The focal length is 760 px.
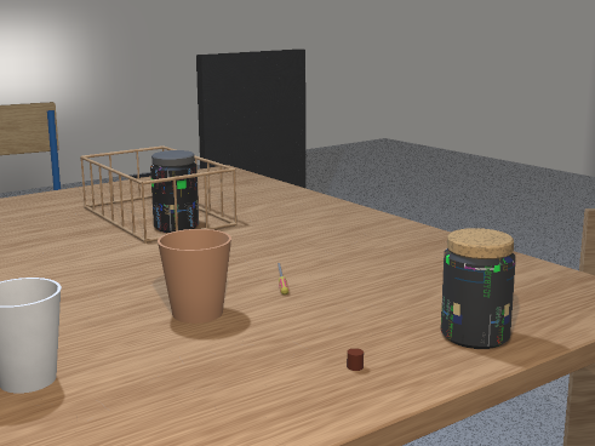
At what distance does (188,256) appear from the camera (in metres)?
0.867

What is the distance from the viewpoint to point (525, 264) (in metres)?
1.107

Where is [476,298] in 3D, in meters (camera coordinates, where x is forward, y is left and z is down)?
(0.818, -0.188, 0.079)

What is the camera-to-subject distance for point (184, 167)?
4.055 ft

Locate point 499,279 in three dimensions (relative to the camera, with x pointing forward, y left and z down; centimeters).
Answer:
(81.4, -21.0, 5.9)

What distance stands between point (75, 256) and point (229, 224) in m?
0.271

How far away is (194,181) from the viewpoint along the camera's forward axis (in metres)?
1.257

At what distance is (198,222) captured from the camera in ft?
4.215

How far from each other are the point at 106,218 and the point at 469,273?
736 mm

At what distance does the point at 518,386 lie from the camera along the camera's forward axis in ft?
2.611

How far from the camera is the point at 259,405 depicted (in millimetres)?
719

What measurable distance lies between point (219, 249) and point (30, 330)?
0.243 meters

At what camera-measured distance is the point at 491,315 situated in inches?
32.40

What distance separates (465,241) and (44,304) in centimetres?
43.5

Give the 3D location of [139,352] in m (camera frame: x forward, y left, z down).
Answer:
(0.827, 0.172, 0.141)

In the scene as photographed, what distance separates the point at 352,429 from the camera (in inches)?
26.78
